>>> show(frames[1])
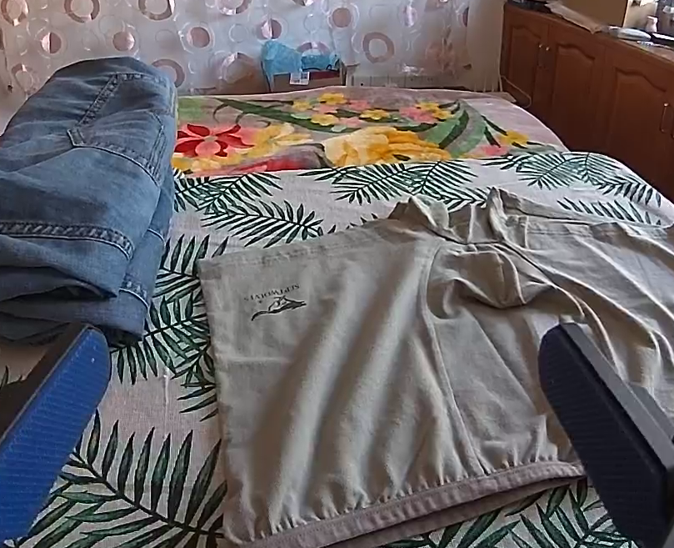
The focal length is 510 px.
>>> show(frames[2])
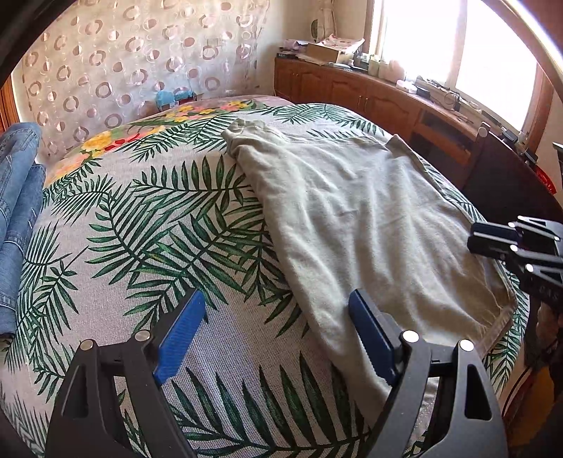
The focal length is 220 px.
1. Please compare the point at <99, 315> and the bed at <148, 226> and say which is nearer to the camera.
The point at <99, 315>.
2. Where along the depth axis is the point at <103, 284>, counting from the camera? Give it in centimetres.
Approx. 11.5 centimeters.
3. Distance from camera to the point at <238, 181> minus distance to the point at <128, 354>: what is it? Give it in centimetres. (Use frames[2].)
Approx. 12.9 centimeters.
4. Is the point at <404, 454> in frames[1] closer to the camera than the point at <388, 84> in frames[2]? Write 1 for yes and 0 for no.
1
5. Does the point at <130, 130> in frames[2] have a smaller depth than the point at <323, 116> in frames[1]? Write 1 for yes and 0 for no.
1
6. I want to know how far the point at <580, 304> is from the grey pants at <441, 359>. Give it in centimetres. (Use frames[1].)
Approx. 12.4 centimeters.
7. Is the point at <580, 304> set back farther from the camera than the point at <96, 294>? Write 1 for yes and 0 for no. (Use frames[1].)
1
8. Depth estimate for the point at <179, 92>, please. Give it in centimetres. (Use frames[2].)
Approx. 139.7 centimeters.
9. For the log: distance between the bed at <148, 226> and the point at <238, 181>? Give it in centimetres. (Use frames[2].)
Approx. 8.5 centimeters.
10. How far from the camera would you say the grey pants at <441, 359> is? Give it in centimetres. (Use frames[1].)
Approx. 31.9 centimeters.
